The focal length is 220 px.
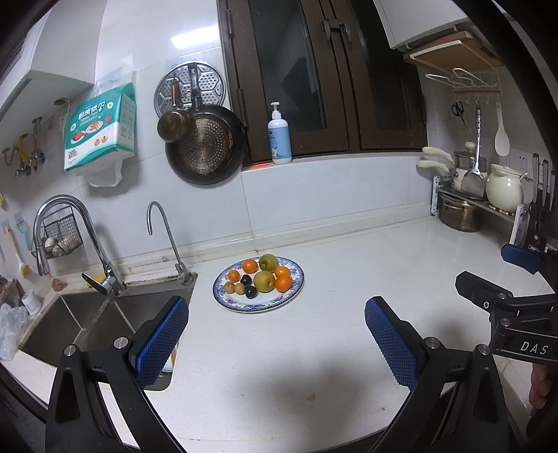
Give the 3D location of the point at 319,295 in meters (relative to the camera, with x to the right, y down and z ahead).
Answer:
(0.092, 0.127, 0.441)

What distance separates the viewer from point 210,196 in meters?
0.595

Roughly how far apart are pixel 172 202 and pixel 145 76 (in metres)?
0.418

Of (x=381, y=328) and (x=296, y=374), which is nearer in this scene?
(x=381, y=328)

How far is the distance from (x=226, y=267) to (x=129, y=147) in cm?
44.7

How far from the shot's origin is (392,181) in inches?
25.74

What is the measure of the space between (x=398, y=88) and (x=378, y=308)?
88.4cm

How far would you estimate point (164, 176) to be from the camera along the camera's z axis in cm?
54.9

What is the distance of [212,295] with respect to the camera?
19.38 inches

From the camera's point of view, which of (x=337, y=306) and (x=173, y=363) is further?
(x=337, y=306)

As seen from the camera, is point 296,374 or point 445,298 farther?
point 445,298

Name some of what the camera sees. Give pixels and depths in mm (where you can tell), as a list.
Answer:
- white tabletop [349, 279]: 474 mm
- blue-rimmed plate [291, 296]: 433 mm
- sink [63, 328]

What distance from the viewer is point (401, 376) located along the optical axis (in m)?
0.062

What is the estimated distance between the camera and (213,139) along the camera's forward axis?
493mm

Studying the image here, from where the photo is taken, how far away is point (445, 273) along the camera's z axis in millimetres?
403

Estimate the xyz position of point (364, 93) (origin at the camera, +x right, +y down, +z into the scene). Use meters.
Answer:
(0.306, -0.500, 0.579)

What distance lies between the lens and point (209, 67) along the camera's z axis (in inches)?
17.16

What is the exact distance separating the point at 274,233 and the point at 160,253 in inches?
15.17
